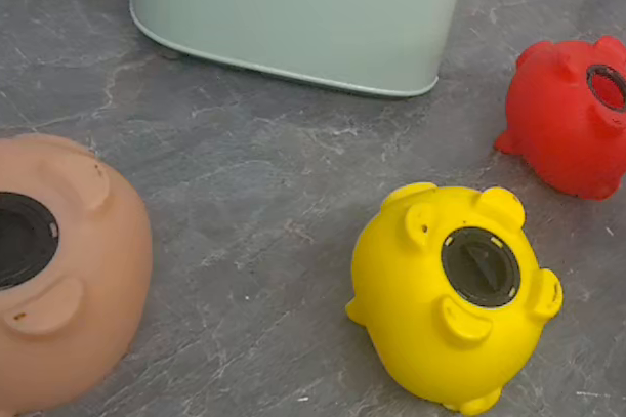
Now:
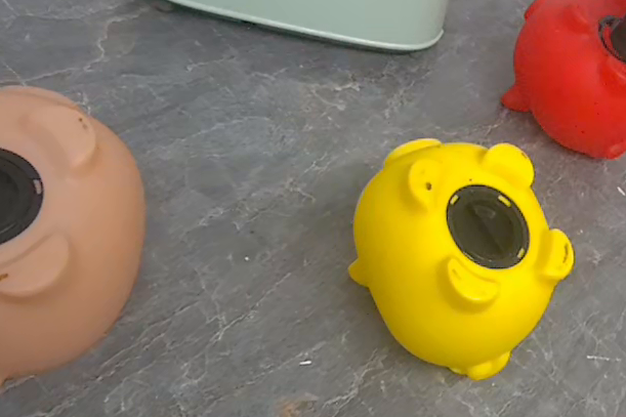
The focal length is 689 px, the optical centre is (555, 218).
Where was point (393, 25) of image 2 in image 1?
[391, 73]
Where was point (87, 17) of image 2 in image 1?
[96, 65]
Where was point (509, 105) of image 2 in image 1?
[501, 148]
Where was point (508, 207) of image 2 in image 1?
[500, 248]
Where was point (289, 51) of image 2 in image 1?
[289, 97]
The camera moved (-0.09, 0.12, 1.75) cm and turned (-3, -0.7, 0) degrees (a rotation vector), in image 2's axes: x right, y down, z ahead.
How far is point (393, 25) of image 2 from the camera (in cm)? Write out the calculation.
Match in image 1: (391, 73)
Lens distortion: small, but non-square pixels can throw off triangulation
Estimated depth ≈ 51.7 cm
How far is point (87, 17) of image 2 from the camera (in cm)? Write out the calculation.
Match in image 1: (96, 65)
Lens distortion: small, but non-square pixels can throw off triangulation
Estimated depth ≈ 46.7 cm
